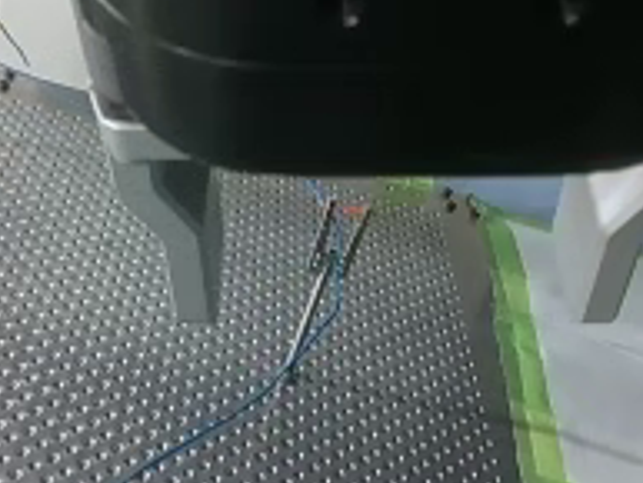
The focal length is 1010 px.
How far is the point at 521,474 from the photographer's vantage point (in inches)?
31.37

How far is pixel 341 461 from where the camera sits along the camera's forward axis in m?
0.746

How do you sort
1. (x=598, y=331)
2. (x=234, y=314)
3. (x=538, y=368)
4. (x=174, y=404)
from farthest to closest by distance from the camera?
(x=598, y=331), (x=538, y=368), (x=234, y=314), (x=174, y=404)

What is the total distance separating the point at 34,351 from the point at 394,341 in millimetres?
314

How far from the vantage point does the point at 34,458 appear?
2.168 ft

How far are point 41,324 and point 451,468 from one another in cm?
33.3

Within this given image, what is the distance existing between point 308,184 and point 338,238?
0.329ft

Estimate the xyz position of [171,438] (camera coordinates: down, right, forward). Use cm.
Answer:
(14.0, -10.7, 71.5)

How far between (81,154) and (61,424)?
0.370 m

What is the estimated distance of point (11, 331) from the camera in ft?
2.472

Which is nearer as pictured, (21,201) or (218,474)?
(218,474)

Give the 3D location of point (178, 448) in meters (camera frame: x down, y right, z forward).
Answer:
(0.139, -0.096, 0.677)

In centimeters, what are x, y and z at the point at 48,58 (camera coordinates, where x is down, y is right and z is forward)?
(-28.3, -42.2, 157.1)

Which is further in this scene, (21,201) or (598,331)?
(598,331)

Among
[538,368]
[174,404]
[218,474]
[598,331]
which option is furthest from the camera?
[598,331]

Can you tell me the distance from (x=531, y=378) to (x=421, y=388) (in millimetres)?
122

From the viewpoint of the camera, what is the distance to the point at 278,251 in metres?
0.959

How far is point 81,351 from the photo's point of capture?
0.761 meters

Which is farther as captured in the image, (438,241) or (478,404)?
(438,241)

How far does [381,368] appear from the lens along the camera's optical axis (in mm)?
857

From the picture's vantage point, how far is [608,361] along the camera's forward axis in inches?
39.01

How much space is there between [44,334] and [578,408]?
46.6 cm

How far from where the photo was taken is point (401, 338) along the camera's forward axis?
90.4cm
